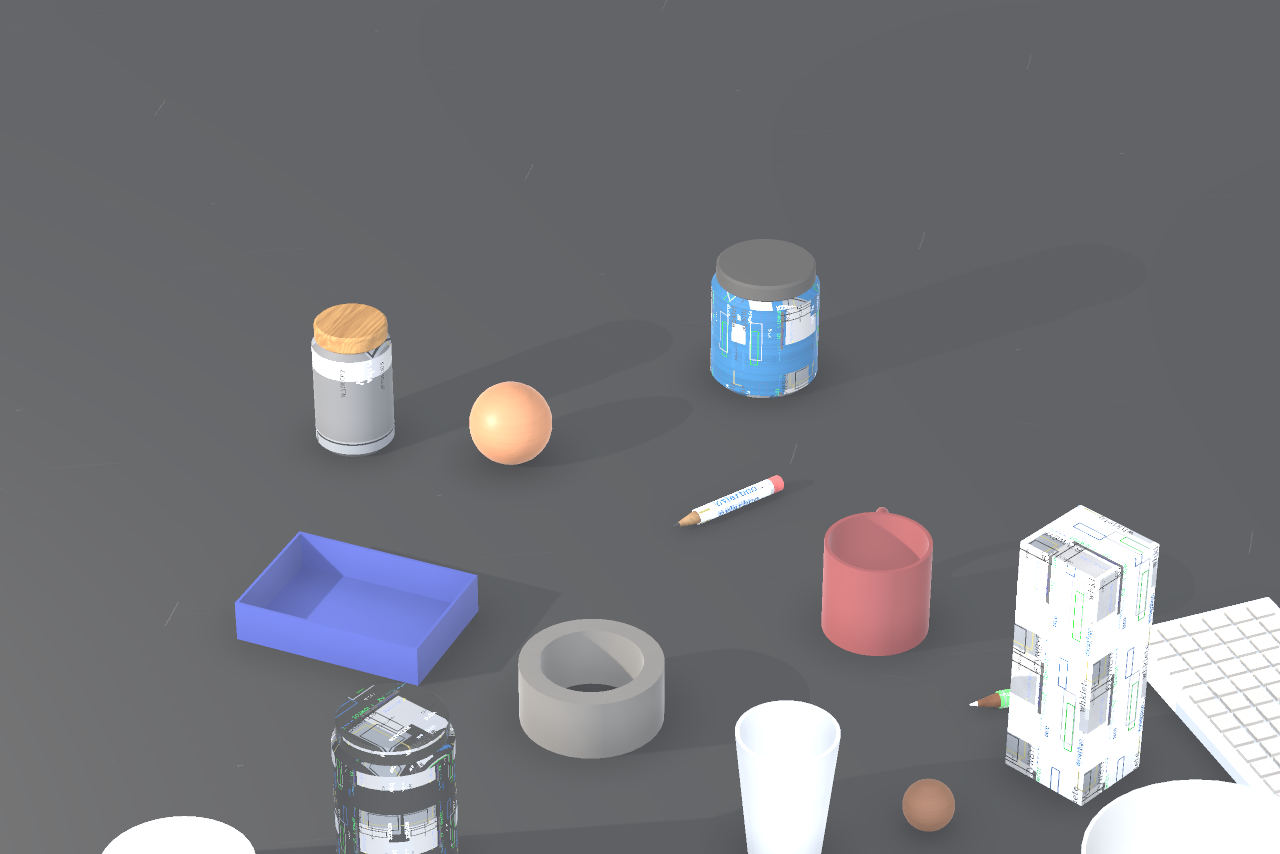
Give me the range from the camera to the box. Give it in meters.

2.56 m

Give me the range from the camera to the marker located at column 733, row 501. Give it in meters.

2.94 m

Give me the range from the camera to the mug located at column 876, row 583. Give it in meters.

2.74 m

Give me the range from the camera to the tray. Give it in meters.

2.82 m

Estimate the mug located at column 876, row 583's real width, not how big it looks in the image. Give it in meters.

0.08 m

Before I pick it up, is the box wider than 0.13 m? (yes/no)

no

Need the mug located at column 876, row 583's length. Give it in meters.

0.11 m

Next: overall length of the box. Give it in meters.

0.21 m

